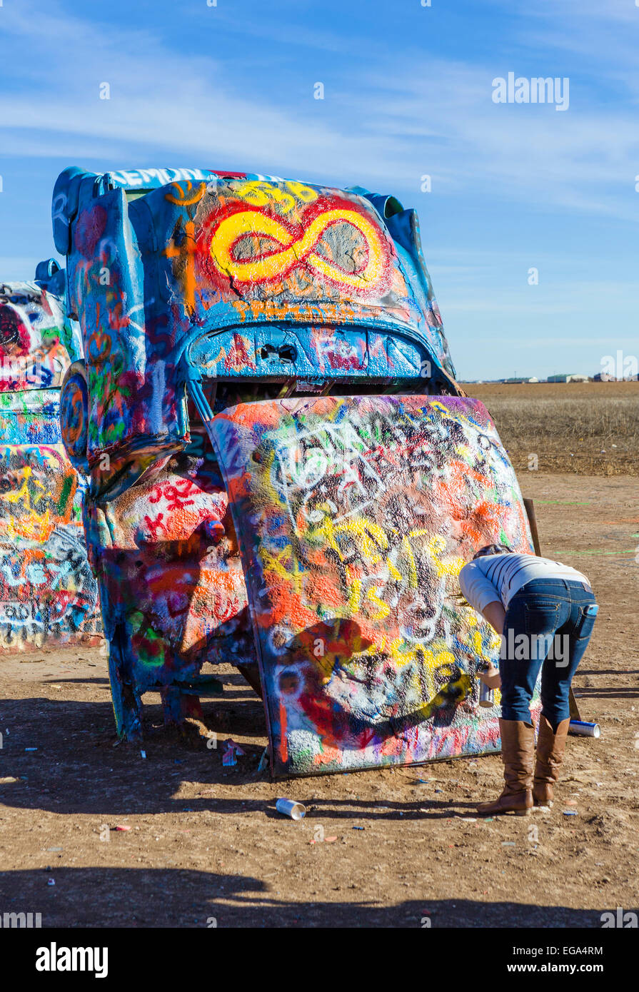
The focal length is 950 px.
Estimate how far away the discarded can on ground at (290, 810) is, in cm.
490.2
